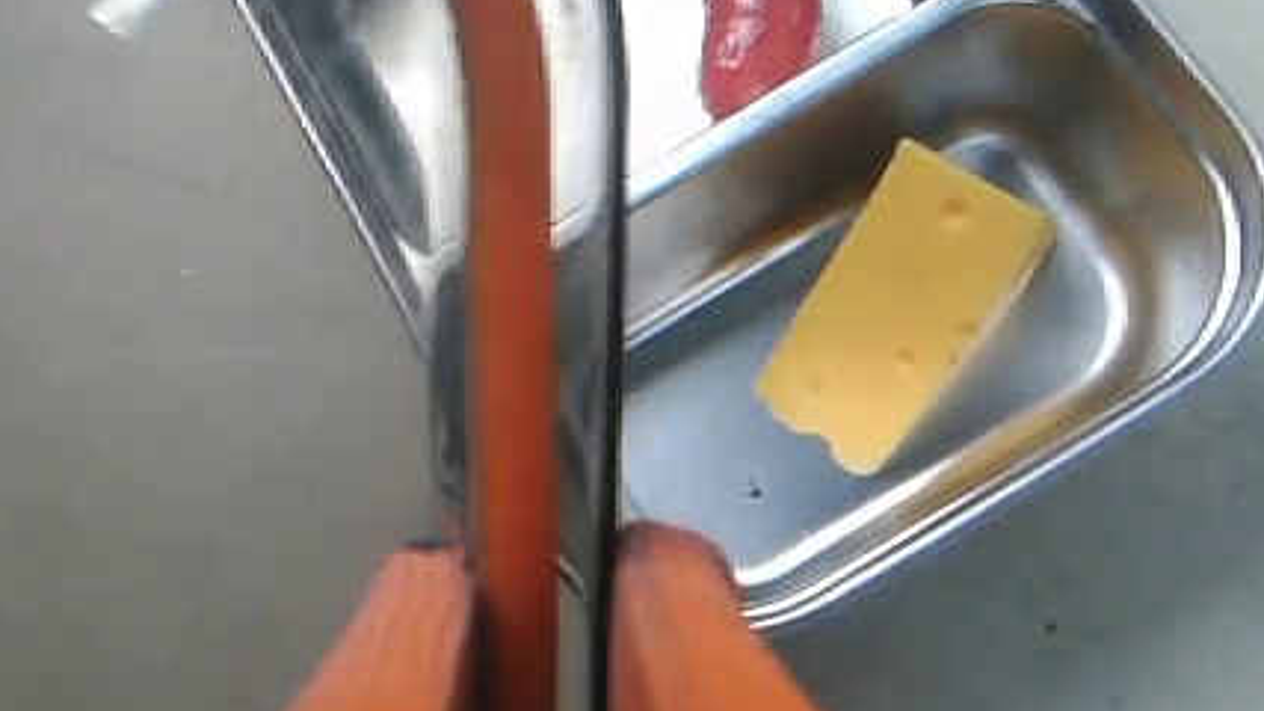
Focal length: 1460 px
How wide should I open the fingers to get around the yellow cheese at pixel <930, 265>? 3.3 centimetres.
